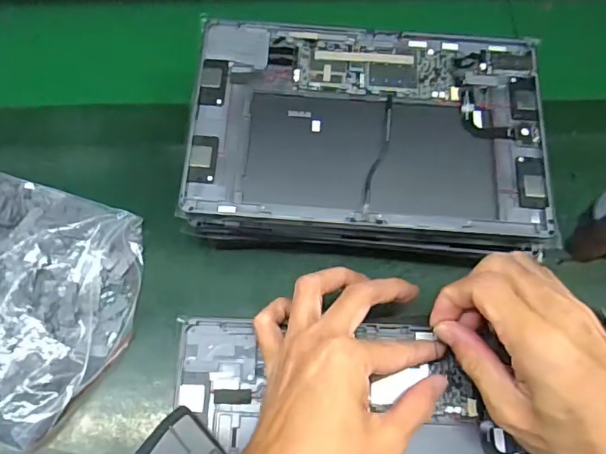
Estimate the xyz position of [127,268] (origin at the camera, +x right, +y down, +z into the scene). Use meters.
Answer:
(-0.135, 0.032, 0.384)

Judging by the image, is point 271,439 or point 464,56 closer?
point 271,439

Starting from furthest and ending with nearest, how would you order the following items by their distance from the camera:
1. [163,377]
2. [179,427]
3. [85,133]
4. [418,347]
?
[85,133] > [163,377] > [418,347] > [179,427]

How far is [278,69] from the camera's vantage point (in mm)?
398

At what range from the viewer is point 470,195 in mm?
366

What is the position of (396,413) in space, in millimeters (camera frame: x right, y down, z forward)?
(51, 104, 278)

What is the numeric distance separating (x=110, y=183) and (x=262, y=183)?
0.142 m

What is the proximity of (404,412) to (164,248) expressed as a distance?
218mm

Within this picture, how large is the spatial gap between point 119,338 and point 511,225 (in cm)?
28.9

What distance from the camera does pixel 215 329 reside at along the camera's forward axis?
34.0cm

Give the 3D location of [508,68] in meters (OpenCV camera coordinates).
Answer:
(0.156, -0.120, 0.409)

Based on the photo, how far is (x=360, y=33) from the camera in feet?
1.352

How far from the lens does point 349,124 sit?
385 millimetres

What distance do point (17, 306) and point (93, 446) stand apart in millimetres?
113

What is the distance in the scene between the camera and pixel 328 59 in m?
0.403

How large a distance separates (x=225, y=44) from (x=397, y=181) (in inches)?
6.63

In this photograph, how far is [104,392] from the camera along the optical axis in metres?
0.349

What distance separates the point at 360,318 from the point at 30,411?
226 millimetres

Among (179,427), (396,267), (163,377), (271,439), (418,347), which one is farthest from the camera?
(396,267)

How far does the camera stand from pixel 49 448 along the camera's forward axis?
1.084ft

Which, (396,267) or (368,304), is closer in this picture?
(368,304)

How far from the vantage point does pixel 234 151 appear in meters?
0.368
